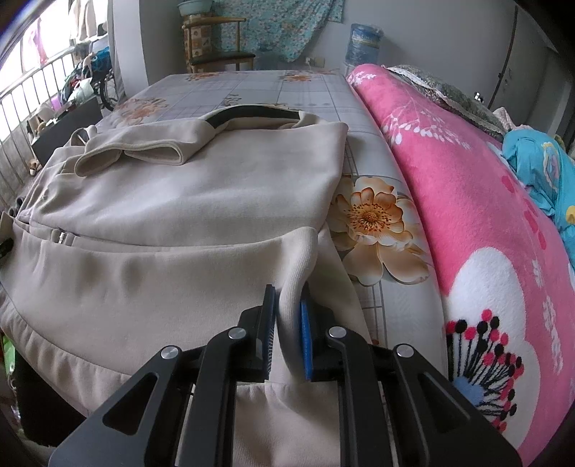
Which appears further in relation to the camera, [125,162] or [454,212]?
[125,162]

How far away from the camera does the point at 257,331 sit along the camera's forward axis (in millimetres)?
82

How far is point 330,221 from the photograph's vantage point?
17.5 cm

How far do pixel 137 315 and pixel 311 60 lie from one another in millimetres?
2045

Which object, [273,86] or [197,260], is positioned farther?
[273,86]

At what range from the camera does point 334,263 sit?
0.454 ft

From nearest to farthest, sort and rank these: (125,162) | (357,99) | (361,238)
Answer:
(361,238) → (125,162) → (357,99)

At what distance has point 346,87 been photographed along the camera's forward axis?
417 mm

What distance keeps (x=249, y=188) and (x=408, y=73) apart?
27.36 inches

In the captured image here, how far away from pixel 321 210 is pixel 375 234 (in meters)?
0.047

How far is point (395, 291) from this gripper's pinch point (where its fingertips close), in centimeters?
7.4

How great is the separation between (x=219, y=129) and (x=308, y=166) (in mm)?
109

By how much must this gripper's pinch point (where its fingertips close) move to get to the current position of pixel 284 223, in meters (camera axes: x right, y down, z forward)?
(-0.001, -0.046, 0.019)

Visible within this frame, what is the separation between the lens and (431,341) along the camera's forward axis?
4.41 inches

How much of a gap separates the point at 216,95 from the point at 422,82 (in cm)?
56.2

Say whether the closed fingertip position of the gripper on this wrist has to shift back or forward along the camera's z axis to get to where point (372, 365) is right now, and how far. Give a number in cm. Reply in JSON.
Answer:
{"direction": "back", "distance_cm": 7.0}

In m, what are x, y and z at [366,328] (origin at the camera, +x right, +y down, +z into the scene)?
(0.047, 0.053, 0.115)

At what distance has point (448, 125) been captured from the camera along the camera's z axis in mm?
311

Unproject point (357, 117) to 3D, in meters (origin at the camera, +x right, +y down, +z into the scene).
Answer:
(0.114, -0.190, 0.299)

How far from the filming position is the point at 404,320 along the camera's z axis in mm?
122

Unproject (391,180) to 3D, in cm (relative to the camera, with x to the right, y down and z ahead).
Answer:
(10.9, -5.9, 20.3)

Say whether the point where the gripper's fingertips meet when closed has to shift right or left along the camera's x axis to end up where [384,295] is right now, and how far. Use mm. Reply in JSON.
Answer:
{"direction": "right", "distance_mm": 65}

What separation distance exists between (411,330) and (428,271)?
5.2 centimetres

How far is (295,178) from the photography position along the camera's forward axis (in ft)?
0.601

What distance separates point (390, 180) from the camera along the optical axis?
202mm

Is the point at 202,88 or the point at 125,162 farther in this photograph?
the point at 202,88

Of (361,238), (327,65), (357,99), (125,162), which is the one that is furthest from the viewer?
(327,65)
